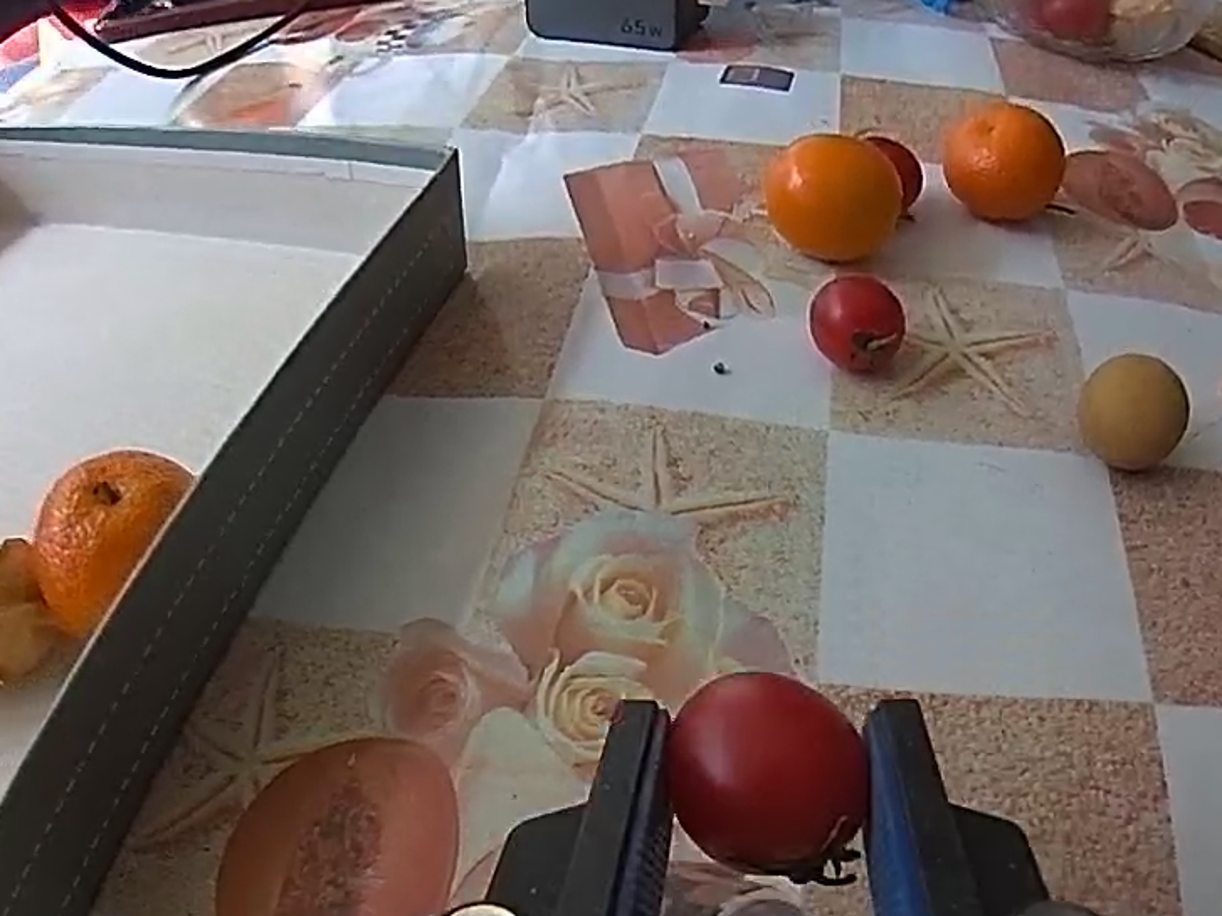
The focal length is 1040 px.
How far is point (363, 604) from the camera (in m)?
0.18
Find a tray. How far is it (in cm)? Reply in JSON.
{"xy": [284, 473], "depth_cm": 18.5}
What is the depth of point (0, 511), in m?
0.19
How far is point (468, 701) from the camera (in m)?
0.17
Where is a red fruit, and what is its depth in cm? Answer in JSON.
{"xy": [763, 787], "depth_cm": 10.4}
